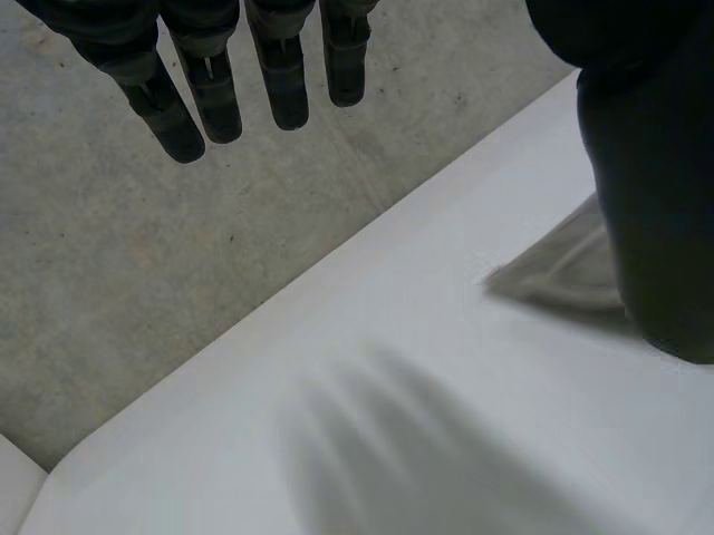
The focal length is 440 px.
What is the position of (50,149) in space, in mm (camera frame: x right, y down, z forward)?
(-362, -143, 510)

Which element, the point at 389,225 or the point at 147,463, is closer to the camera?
the point at 147,463

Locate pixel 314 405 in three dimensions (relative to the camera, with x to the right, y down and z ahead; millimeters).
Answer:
(-32, 96, 314)

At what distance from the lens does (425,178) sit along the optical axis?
0.70m

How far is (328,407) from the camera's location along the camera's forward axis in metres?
0.30

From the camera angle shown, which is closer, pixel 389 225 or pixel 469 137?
pixel 389 225

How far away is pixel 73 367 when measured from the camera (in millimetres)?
549

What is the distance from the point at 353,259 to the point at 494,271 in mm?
253

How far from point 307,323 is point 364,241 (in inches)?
7.32

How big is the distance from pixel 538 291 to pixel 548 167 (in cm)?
21.6

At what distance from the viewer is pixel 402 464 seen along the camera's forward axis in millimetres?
224

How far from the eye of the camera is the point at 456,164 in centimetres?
67.9

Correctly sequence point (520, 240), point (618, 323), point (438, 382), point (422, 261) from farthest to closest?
point (422, 261) > point (520, 240) > point (438, 382) > point (618, 323)

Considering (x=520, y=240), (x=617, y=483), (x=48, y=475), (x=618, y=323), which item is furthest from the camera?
(x=48, y=475)

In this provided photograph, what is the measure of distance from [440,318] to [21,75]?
53.7 centimetres

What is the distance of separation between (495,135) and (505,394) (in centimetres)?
56.1

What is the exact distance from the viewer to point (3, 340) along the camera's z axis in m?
0.52

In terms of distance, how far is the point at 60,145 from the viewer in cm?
51.4

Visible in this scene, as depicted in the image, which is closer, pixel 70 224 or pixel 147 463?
pixel 147 463

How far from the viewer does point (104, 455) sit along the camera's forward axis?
0.47 m

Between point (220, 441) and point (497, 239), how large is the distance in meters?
0.28

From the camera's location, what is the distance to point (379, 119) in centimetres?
65.9

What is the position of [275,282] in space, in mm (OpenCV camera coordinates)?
(-119, 16, 630)
